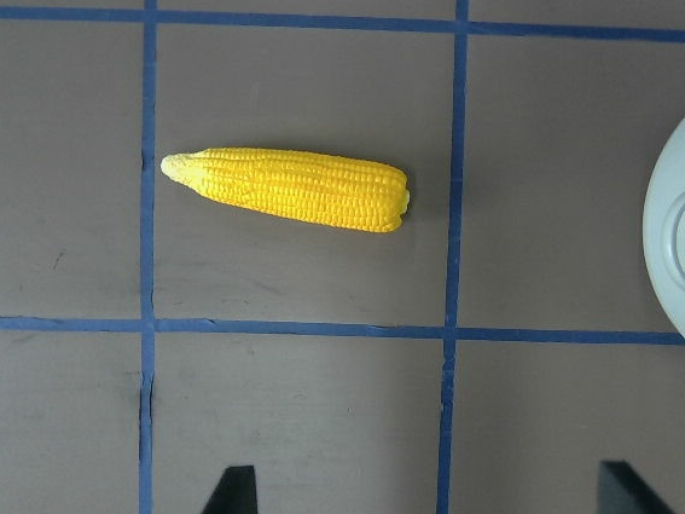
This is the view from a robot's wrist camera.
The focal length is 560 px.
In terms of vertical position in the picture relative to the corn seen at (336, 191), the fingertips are further down.
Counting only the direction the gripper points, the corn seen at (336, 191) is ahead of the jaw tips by 242 millimeters.
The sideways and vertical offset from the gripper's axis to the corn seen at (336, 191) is 42 millimeters left and 91 millimeters up.
